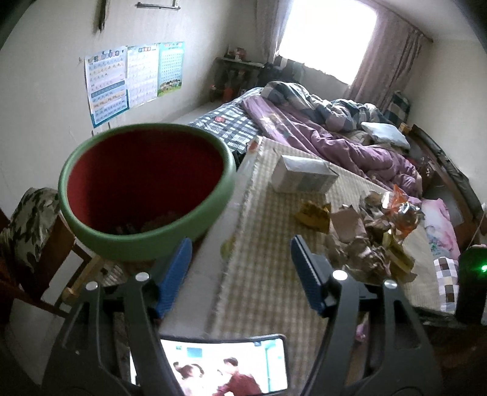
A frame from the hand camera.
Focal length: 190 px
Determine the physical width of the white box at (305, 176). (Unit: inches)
About 2.3 in.
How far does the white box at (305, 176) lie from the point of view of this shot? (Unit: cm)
Maybe 26.8 cm.
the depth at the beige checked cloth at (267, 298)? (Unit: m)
It's 0.177 m away.
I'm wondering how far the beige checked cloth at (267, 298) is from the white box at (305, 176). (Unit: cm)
About 17.7 cm, straight-line.
